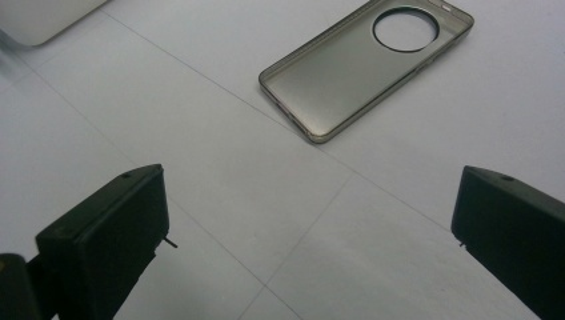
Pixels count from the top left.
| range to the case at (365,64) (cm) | 23.7 |
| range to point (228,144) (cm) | 21.8 |
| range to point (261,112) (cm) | 22.8 |
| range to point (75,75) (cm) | 27.1 |
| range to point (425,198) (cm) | 18.4 |
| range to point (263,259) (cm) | 17.9 |
